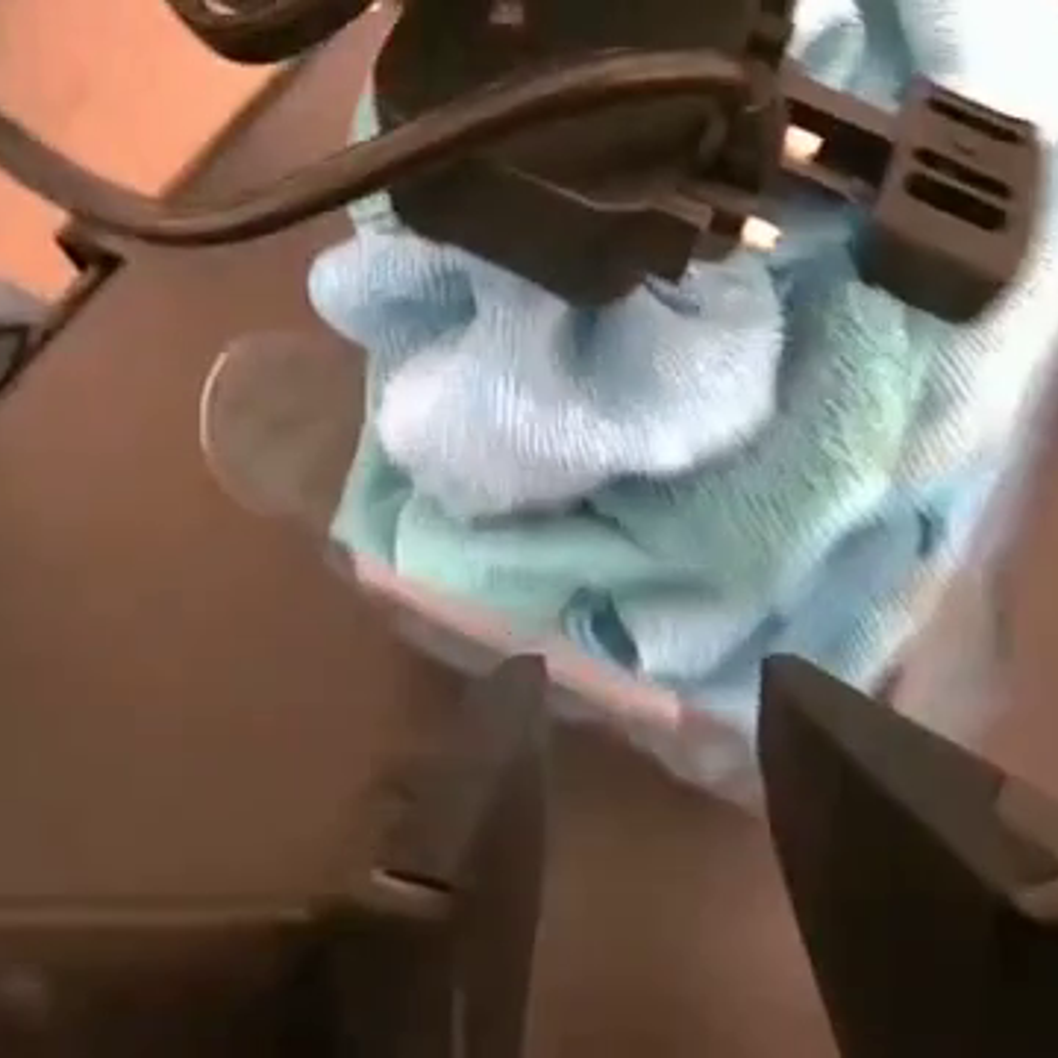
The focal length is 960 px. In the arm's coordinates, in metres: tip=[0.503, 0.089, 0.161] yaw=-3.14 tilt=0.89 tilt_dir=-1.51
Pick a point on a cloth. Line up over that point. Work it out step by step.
Cloth: at (621, 504)
Where the gripper would land: (644, 917)
Offset right in the picture ≈ -0.002 m
Offset up in the picture ≈ 0.061 m
Picture right, in the arm's axes = (cos(yaw), sin(yaw)) = (cos(-3.14), sin(-3.14)) = (-1.000, -0.002)
Picture up, in the arm's axes = (-sin(yaw), cos(yaw)) = (0.002, -1.000)
Move = offset right × picture right + offset up × picture up = -0.002 × (-1.000, -0.002) + 0.061 × (0.002, -1.000) = (0.002, -0.061) m
Target = tip + move = (0.503, 0.089) + (0.002, -0.061) = (0.505, 0.028) m
Length of the move = √(0.002² + (-0.061)²) = 0.061 m
Lined up to begin with (within 0.02 m)? 0.061 ≥ 0.02, so no
